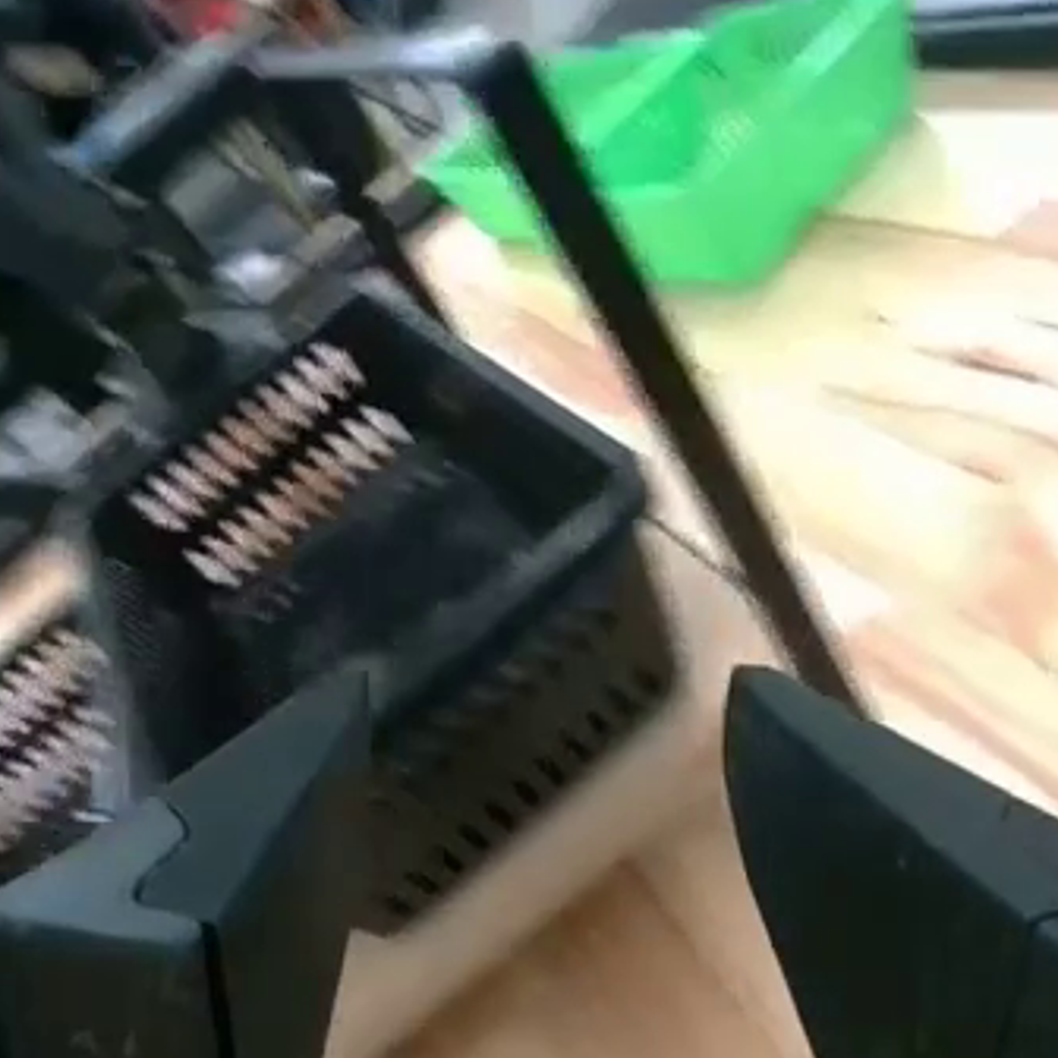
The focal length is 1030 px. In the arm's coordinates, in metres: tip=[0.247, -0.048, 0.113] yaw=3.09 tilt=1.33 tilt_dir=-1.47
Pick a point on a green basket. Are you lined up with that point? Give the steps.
Green basket: at (713, 196)
Spot straight below the gripper: below the picture
Error right in the picture ~ 0.053 m
Error up in the picture ~ 0.338 m
Picture right, in the arm's axes = (cos(yaw), sin(yaw)) = (cos(3.09), sin(3.09)) = (-0.999, 0.052)
Picture up, in the arm's axes = (-sin(yaw), cos(yaw)) = (-0.052, -0.999)
Move = error right * picture right + error up * picture up = 0.053 * (-0.999, 0.052) + 0.338 * (-0.052, -0.999) = (-0.071, -0.335) m
New position = tip + move = (0.247, -0.048) + (-0.071, -0.335) = (0.176, -0.383) m
Distance to move = sqrt((-0.071)**2 + (-0.335)**2) = 0.342 m
Lined up (within 0.02 m)? 0.342 >= 0.02, so no
